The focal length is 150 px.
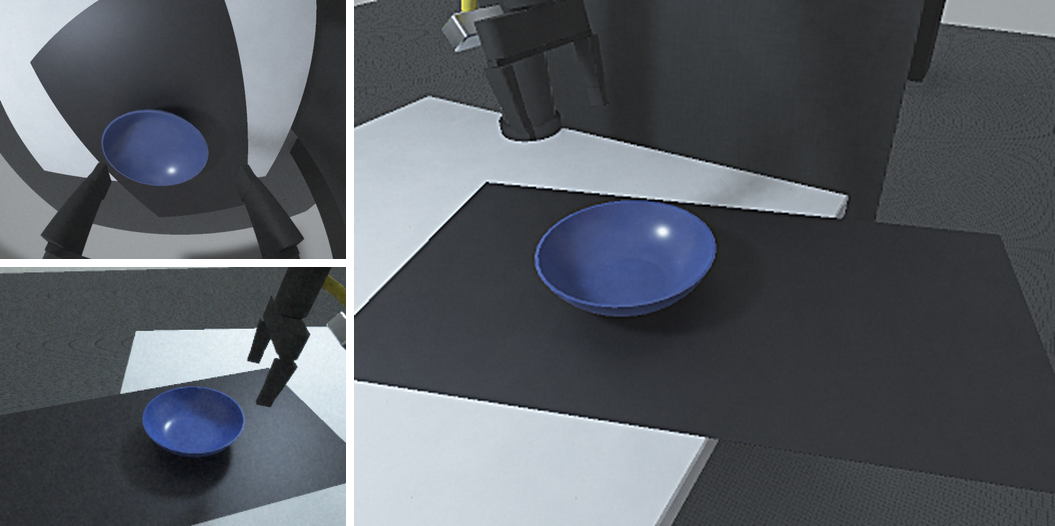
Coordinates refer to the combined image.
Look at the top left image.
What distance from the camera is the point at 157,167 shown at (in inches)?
11.63

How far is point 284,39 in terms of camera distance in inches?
5.81

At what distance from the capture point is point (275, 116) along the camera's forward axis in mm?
229

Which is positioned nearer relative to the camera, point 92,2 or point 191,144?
point 92,2

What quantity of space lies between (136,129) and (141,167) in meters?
0.084

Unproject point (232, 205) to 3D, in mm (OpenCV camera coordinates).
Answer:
(204, 261, 448)

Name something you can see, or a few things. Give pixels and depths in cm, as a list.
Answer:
- bowl (154, 147): 27.8 cm

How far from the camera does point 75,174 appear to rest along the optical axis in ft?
1.223

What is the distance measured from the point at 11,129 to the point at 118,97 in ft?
9.087

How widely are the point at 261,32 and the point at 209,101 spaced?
131mm

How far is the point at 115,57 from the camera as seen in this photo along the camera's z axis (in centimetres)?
18.2

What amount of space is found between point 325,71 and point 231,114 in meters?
0.414

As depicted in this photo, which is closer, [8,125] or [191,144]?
[191,144]

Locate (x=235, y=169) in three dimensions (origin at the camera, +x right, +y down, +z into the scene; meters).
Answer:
(0.143, 0.093, 0.321)

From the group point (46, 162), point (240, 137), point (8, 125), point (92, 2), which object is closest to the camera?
point (92, 2)

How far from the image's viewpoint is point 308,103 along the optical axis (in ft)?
1.262

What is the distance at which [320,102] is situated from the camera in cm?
32.2

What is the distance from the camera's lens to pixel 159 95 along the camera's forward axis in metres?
0.218
